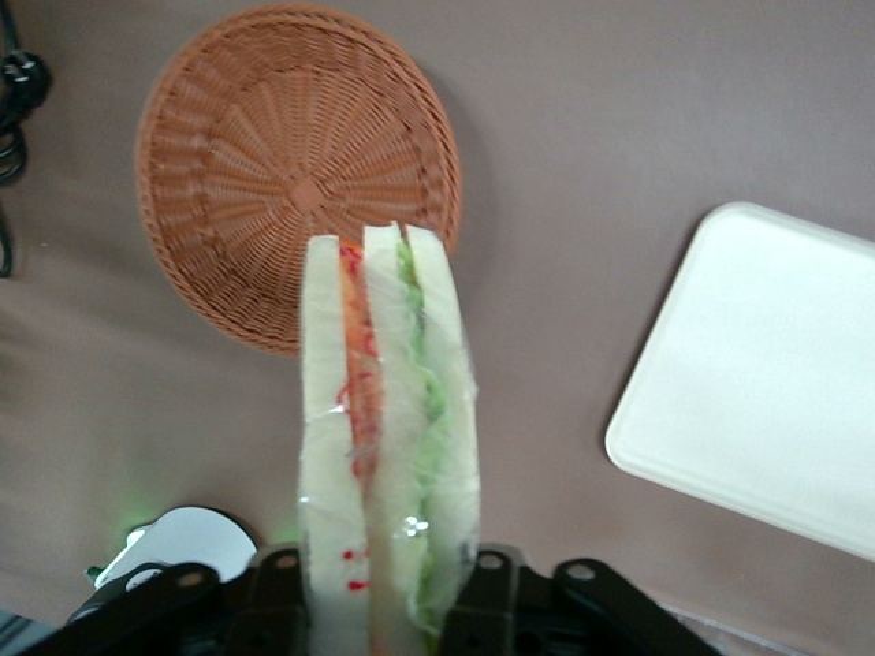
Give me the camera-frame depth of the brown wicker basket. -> 18.9 inches
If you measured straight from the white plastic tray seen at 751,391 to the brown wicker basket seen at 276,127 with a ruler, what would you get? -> 19.6 inches
